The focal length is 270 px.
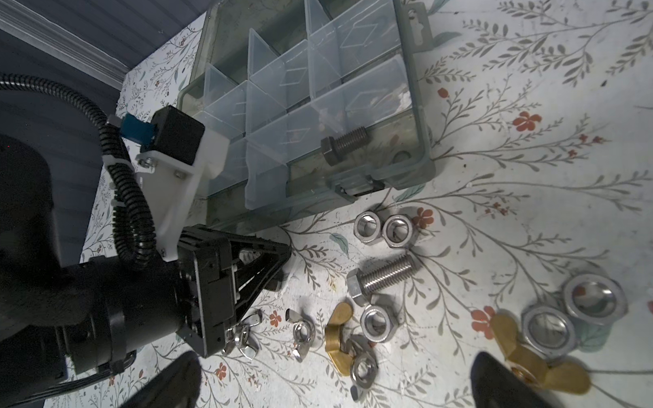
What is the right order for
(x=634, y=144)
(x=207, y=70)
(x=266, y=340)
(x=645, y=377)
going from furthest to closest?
(x=207, y=70) > (x=266, y=340) > (x=634, y=144) > (x=645, y=377)

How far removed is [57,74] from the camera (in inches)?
25.43

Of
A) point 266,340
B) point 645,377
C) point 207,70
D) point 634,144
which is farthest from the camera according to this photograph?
point 207,70

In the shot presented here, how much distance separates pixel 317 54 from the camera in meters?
0.239

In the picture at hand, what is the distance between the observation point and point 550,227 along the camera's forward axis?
0.522 feet

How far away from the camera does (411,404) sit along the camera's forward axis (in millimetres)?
179

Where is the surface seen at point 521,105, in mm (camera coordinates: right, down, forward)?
(134, -63, 184)

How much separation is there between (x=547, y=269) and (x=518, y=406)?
116 millimetres

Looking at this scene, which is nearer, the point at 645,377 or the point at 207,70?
the point at 645,377

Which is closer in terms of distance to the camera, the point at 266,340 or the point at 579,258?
the point at 579,258

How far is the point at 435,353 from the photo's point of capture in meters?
0.178

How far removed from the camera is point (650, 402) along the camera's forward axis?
122 millimetres

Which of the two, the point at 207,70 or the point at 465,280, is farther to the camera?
the point at 207,70

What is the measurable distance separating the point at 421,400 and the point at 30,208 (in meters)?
0.223

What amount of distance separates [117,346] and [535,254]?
0.809ft

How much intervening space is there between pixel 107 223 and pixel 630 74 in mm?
723

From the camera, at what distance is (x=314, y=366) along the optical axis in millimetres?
226

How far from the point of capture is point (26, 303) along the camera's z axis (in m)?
0.115

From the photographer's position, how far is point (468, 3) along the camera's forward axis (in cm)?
22.4

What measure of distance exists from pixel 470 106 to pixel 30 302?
0.269m

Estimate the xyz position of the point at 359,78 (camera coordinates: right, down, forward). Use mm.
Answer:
(23, -81, 191)

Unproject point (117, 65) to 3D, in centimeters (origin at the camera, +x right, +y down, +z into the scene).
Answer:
(-52.8, -32.9, 71.9)

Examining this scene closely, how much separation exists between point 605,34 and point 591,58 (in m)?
0.015
